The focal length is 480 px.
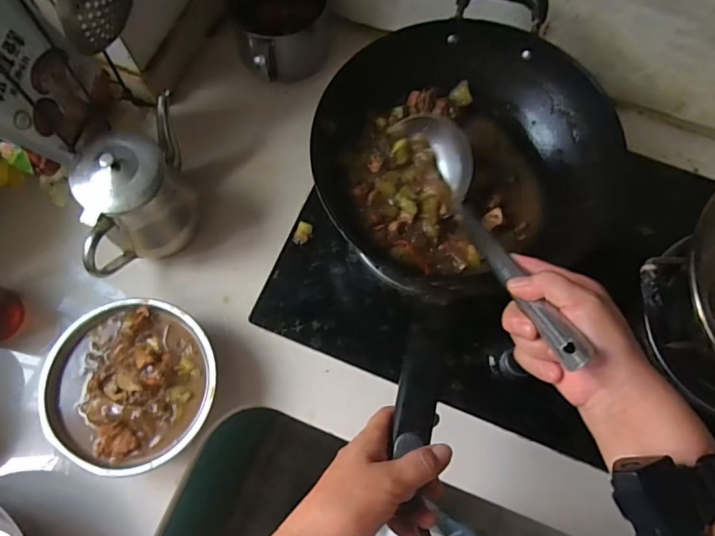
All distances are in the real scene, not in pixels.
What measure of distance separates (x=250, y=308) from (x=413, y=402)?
0.30 metres

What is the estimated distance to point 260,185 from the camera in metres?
0.67

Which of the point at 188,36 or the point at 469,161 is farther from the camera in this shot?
the point at 188,36

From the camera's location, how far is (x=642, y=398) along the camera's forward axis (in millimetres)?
314

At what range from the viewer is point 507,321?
37.3cm

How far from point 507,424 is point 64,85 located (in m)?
0.64

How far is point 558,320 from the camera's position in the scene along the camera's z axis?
1.122 ft

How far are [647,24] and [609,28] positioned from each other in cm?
4.2

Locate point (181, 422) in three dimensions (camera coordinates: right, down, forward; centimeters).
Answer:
(-19.3, 17.1, 51.0)

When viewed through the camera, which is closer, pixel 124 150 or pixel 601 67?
pixel 124 150

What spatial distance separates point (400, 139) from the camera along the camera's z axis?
563 mm

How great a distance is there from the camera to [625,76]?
2.180 feet

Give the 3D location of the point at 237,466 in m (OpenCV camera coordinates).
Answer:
(-0.263, 0.437, 1.016)

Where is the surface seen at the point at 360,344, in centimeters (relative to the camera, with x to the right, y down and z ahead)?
(0.3, 9.6, 58.2)

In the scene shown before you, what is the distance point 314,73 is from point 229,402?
478 mm

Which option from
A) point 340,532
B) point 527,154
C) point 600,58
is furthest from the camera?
point 600,58

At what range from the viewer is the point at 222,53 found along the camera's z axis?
709 mm

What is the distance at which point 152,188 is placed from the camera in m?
0.53

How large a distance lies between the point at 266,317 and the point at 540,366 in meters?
0.34

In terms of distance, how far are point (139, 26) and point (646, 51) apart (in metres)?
0.64

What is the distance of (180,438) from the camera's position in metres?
0.50

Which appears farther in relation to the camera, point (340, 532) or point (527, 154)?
point (527, 154)

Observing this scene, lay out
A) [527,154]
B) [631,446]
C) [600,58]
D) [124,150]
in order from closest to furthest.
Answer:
[631,446], [124,150], [527,154], [600,58]
